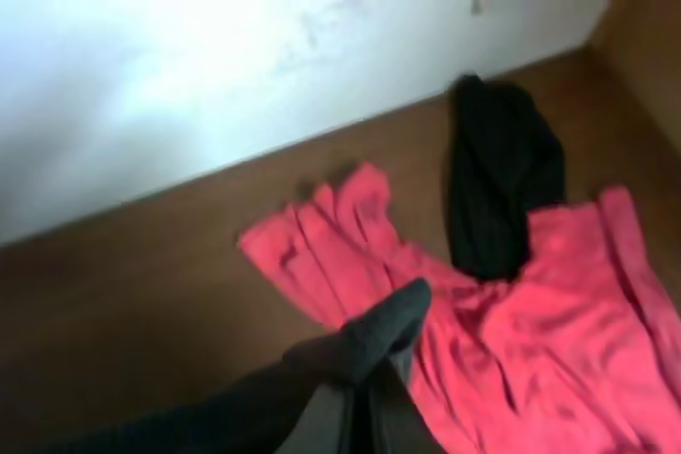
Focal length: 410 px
width of the black garment? I need it in centimeters. Use a full sentence.
=> The black garment is approximately 14 cm in width.
How much distance separates the camera from the black garment? I need it in centimeters. Use a full sentence.
=> Judging by eye, the black garment is 50 cm from the camera.
